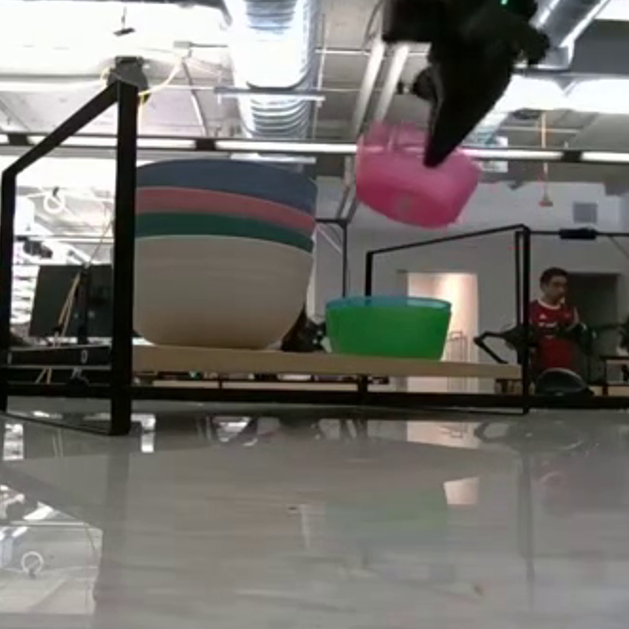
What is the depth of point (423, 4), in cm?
46.3
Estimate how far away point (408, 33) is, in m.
0.51
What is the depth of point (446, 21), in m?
0.48
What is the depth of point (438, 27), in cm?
49.1
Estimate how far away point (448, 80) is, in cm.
48.6
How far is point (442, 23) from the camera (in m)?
0.48
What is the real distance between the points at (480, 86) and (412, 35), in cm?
7.7
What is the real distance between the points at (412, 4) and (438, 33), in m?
0.05
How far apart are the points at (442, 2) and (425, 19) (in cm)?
2.1
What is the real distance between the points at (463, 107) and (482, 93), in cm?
1.7
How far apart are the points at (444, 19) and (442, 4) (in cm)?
2.0
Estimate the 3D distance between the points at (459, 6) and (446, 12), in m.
0.01
